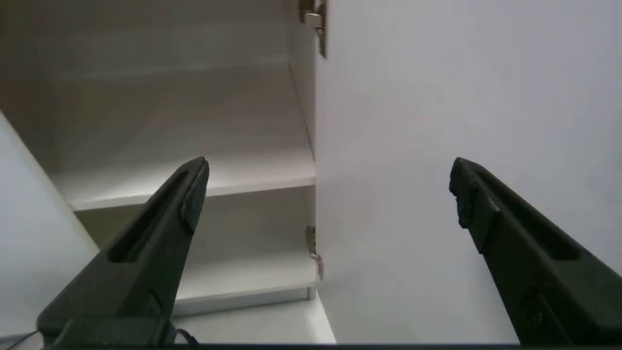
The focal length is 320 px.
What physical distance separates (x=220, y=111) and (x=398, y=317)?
49.8cm

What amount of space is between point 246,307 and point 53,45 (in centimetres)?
70.7

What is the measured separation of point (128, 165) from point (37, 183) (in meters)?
0.122

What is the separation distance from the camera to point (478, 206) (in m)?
0.103

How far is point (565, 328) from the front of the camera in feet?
0.219

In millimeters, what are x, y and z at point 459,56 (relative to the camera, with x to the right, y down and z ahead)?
(73, -58, 150)

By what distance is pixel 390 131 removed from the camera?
0.759ft

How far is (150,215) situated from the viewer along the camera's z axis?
0.093m

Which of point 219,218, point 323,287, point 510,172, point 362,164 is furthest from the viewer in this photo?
point 219,218

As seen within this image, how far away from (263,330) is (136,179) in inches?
17.25

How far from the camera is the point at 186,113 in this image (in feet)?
2.039

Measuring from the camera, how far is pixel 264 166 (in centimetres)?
49.7

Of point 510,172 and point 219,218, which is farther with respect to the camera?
point 219,218

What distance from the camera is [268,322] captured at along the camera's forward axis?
2.365ft

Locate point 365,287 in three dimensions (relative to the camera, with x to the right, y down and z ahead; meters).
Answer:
(0.066, 0.122, 0.352)

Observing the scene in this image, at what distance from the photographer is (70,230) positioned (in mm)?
467

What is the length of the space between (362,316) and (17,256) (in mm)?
521

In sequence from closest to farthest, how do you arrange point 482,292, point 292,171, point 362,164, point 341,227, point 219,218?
point 482,292 < point 362,164 < point 341,227 < point 292,171 < point 219,218

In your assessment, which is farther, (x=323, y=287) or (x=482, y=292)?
(x=323, y=287)

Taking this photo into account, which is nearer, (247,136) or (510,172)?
(510,172)

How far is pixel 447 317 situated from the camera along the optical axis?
0.203 meters

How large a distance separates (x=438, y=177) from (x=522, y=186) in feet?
0.182

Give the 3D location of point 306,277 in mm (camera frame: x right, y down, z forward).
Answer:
(0, 204, 650)
